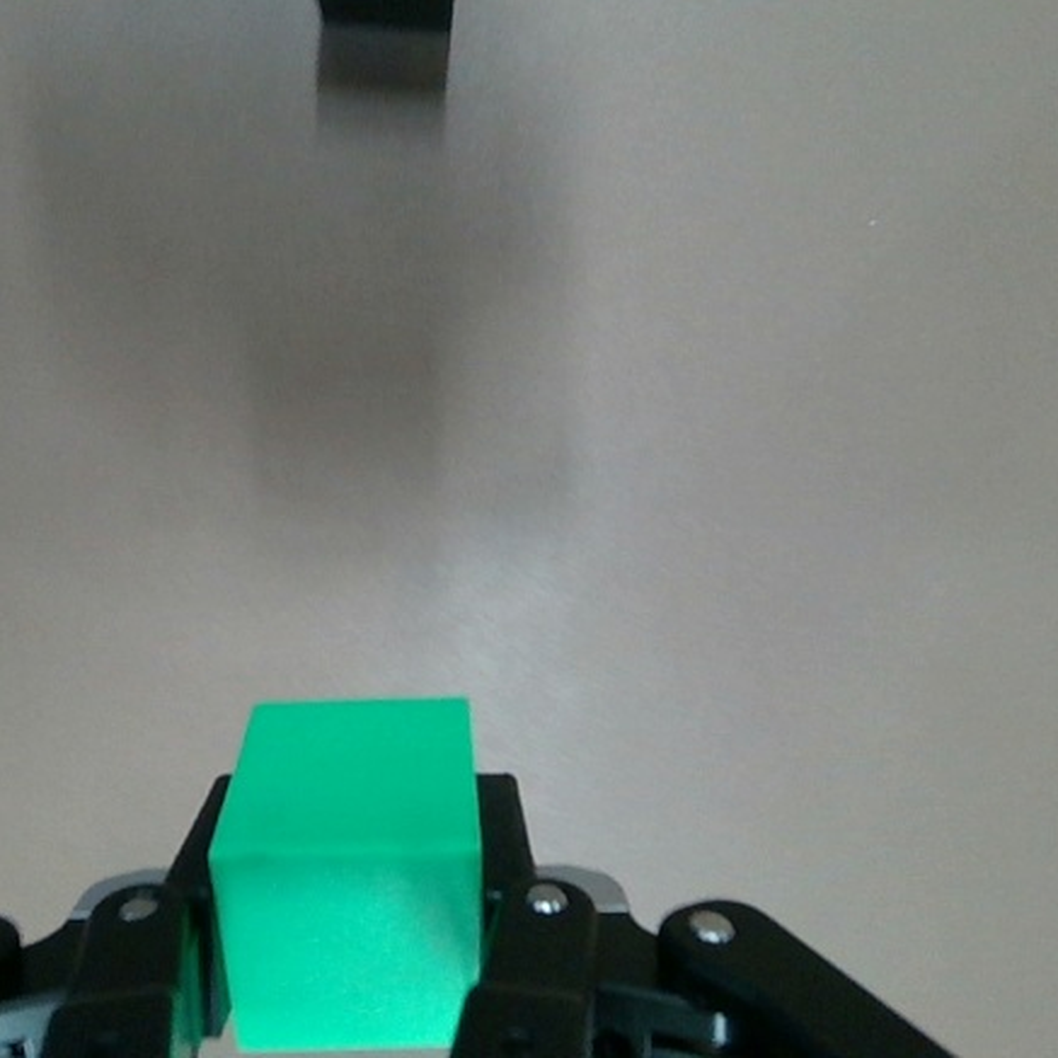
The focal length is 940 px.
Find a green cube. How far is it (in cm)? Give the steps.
Pixel: (347, 880)
Endpoints: (212, 879), (480, 871)
Apparent span = sqrt((480 - 212)^2 + (879 - 871)^2) = 268 px
Actual span: about 3.4 cm
Depth = focal length * actual span / apparent span = 940 * 3.4 / 268 = 11.9 cm
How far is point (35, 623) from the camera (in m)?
0.271
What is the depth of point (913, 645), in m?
0.268
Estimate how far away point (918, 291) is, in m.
0.255
